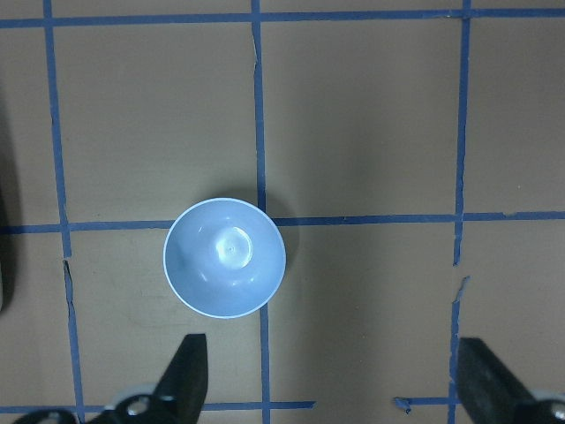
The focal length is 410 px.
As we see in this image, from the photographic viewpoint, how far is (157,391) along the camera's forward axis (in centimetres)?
11.4

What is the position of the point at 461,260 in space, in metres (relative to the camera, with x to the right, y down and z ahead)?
(0.220, 0.058, 0.511)

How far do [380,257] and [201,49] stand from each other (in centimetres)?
33.1

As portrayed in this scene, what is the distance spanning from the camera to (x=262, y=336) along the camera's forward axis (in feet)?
1.730

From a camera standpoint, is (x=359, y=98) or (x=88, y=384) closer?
(x=359, y=98)

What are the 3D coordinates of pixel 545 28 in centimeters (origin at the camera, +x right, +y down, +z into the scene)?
(30.6, -21.7, 47.8)

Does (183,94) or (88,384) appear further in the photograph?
(88,384)

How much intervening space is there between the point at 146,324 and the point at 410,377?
0.348 metres

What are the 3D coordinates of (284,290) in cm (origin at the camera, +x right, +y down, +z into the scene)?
(0.0, 9.7, 52.0)

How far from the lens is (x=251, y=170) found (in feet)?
1.644

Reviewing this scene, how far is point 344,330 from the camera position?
1.720 feet

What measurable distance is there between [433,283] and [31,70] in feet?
1.820

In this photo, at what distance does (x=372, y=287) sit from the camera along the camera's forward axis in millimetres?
517

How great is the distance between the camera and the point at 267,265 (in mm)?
490

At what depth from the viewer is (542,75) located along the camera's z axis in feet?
1.588

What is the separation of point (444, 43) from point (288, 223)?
28.1 centimetres

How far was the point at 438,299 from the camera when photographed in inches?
20.38

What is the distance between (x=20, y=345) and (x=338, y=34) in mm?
559

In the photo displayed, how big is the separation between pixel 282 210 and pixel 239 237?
0.207 feet

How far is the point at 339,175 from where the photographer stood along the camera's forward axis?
1.642ft

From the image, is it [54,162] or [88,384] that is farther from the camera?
[88,384]
